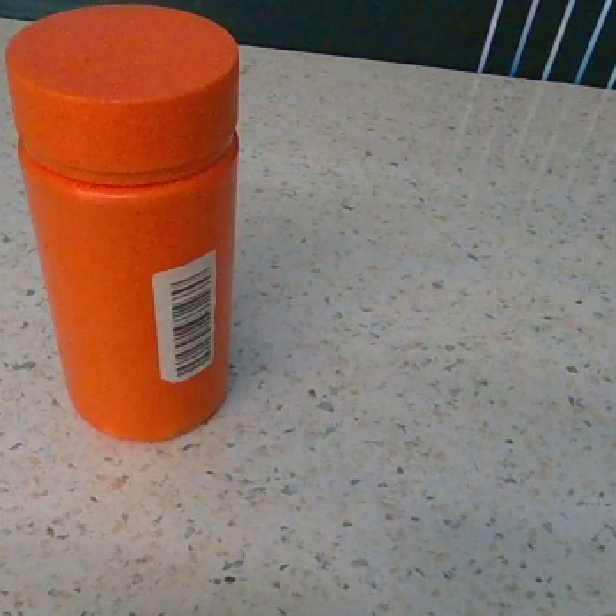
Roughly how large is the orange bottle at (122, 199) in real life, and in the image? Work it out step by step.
True size ~ 11.4 cm
Endpoints: (122, 6), (122, 436)
Apparent size = 436 - 6 = 430 px
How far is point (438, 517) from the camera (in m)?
0.199
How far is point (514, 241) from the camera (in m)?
0.291
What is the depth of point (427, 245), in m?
0.287
